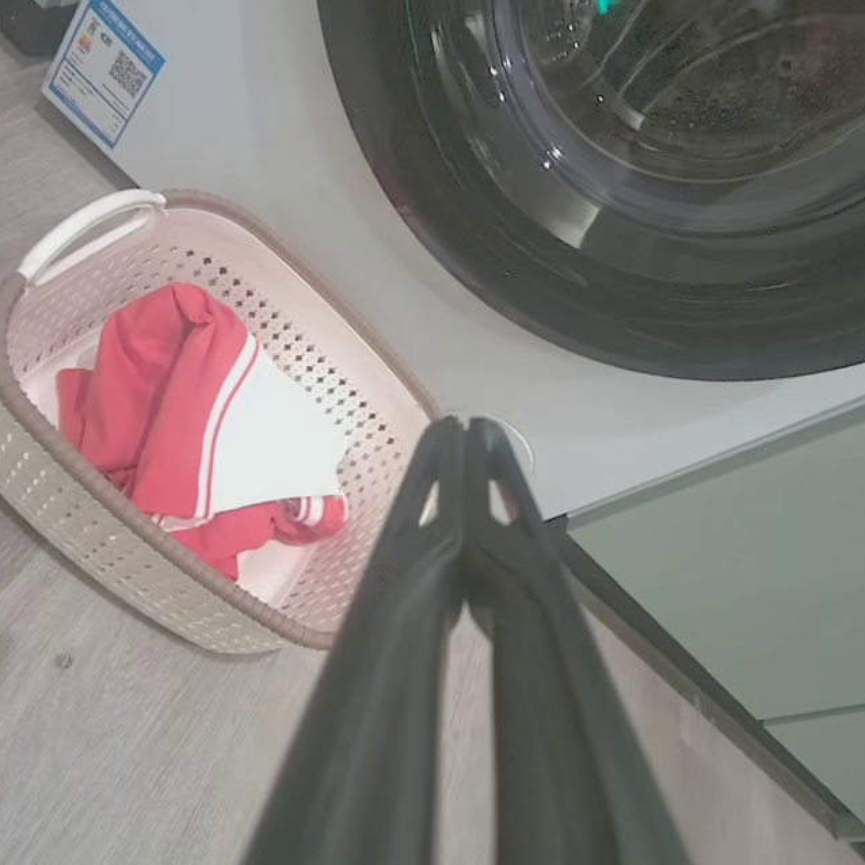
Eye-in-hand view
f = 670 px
For the blue label at pixel (107,69), the width is 8 centimetres.
As far as I can tell, the basket is 48 centimetres from the camera.
In the real scene, the garment at pixel (191,422) and the basket at pixel (174,239) are separated by 14 centimetres, point to point.
